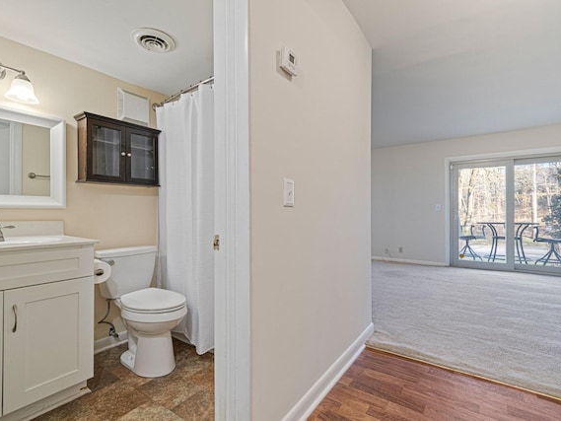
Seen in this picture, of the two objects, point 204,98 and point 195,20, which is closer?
point 195,20

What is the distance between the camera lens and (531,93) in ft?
9.92

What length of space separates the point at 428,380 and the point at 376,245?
427 cm

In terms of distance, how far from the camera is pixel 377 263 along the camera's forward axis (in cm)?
533

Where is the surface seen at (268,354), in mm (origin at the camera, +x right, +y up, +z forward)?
(-49, -588, 1150)

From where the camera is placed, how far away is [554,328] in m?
2.37

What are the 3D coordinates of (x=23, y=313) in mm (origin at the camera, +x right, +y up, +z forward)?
(-1272, -507, 1386)

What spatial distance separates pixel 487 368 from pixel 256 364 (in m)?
1.59

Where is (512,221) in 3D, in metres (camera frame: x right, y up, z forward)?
(3.71, -0.17, 4.54)

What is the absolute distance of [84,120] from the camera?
6.70 feet

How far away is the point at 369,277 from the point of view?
2.21m

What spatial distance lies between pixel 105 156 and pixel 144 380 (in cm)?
161

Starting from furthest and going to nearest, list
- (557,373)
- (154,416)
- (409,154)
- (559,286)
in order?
(409,154) > (559,286) > (557,373) > (154,416)

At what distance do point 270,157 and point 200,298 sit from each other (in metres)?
1.34

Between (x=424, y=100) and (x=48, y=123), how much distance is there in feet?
11.7

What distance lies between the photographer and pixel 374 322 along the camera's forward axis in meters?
2.48

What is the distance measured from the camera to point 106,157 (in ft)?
7.12

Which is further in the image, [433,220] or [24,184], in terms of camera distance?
[433,220]

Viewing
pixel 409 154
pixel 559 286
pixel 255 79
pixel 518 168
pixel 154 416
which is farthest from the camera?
pixel 409 154

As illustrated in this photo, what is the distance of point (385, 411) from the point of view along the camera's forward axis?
1.42 metres

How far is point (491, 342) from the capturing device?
212cm

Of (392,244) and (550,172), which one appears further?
(392,244)

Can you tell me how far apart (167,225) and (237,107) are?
162 centimetres
